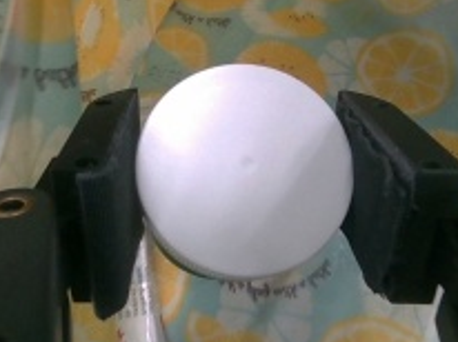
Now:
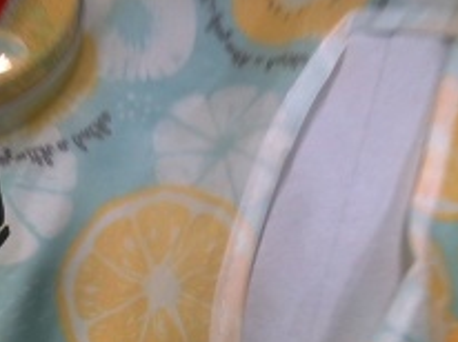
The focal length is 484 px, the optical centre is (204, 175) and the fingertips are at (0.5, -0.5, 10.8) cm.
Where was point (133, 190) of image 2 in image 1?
[348, 318]
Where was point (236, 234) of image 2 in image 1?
out of view
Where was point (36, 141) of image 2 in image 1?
[287, 281]
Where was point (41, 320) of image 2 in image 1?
out of view
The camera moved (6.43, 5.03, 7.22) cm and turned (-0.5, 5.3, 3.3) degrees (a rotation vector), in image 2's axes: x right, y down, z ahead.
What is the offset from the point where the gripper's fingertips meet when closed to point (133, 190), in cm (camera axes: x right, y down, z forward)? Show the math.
Same point in image 1: (348, 318)
Lens distortion: small
With the camera's turn undone = (348, 318) rotated by (0.5, -5.3, -3.3) degrees = (308, 303)
Parallax in x = 308 - 133 = 175 px
Pixels from centre = 308 - 204 = 104 px
Depth = (focal length * move right - pixels from centre * move ahead) / parallax = (484 * 6.43 - 104 * 7.22) / 175 = (3112.12 - 750.88) / 175 = 2361.24 / 175 = 13.5 cm
Right of the camera = (x - centre x) * depth / focal length = (133 - 204) * 13.5 / 484 = -2.0 cm
Down from the camera = (y - centre y) * depth / focal length = (190 - 175) * 13.5 / 484 = 0.4 cm
Offset = (right, down, depth) - fingertips = (-2.0, 0.4, 13.5) - (0.5, -0.5, 10.8) = (-2.5, 0.9, 2.7) cm
Between the fingers? no
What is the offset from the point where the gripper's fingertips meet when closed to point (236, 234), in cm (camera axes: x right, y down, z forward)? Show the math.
Same point in image 1: out of view, so can't triangulate
Depth ~ 13.2 cm
Right of the camera = (x - centre x) * depth / focal length = (236 - 204) * 13.2 / 484 = 0.9 cm
Down from the camera = (y - centre y) * depth / focal length = (234 - 175) * 13.2 / 484 = 1.6 cm
Offset = (right, down, depth) - fingertips = (0.9, 1.6, 13.2) - (0.5, -0.5, 10.8) = (0.4, 2.1, 2.4) cm
Between the fingers? no
